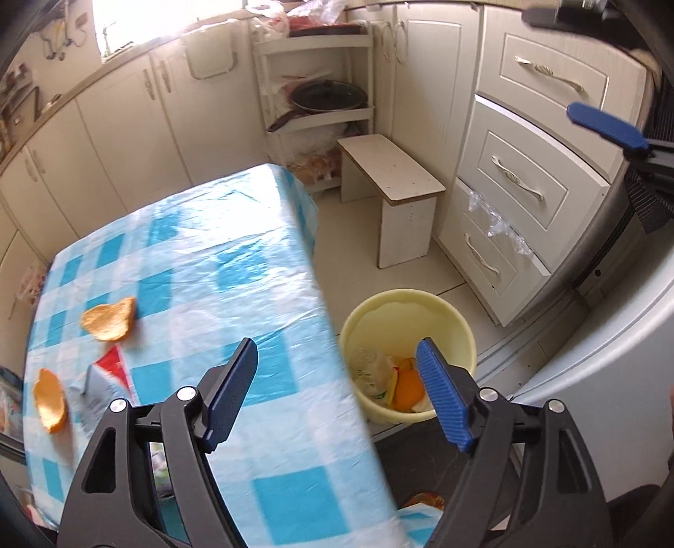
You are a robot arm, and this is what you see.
camera to the tabletop @ (219, 269) longer than camera to the spot at (265, 108)? Format: JSON
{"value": false}

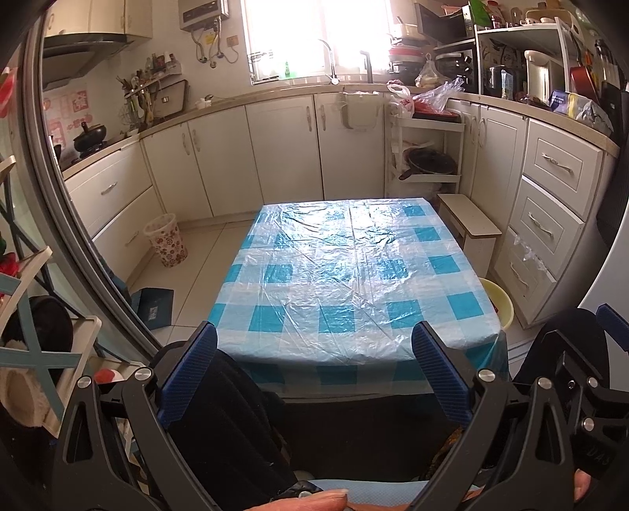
camera to the patterned wastebasket @ (166, 245) longer than camera to the blue-and-white checked plastic cloth @ (354, 275)? Format: JSON
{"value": true}

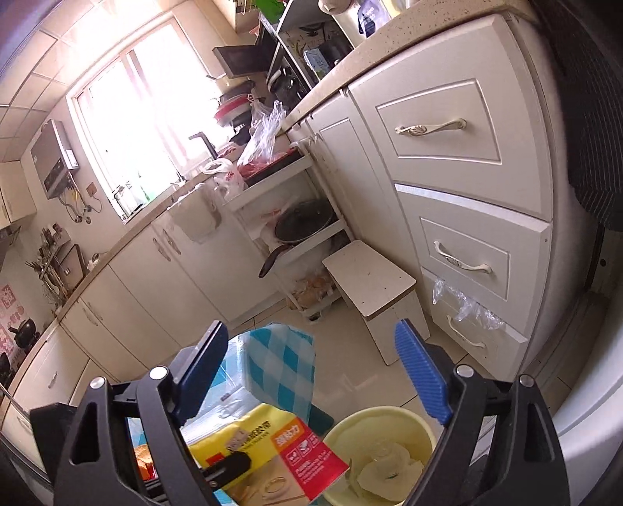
camera to the bin @ (389, 420) longer than camera to the spot at (122, 330)? Format: JSON
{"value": false}

